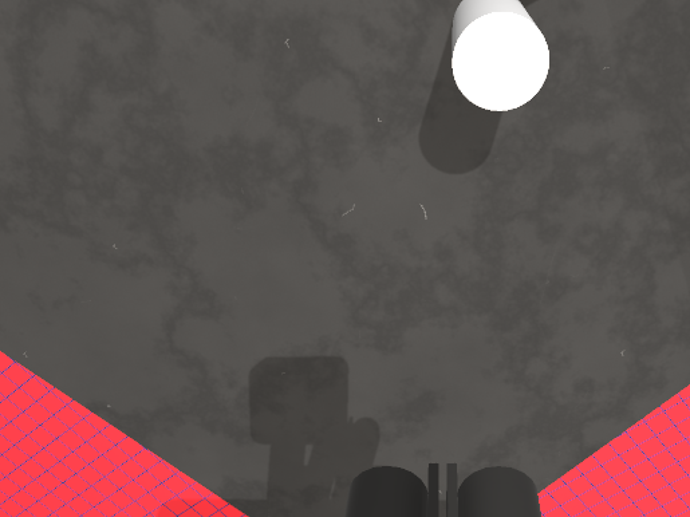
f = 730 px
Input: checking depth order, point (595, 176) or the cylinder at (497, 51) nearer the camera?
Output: The cylinder at (497, 51), by the look of it.
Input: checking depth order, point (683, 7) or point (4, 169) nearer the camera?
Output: Point (683, 7), by the look of it.
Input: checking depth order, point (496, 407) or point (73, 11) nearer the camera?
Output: Point (73, 11), by the look of it.
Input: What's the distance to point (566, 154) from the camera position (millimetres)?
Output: 340 mm or so.
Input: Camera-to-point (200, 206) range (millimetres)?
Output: It's 378 mm away.
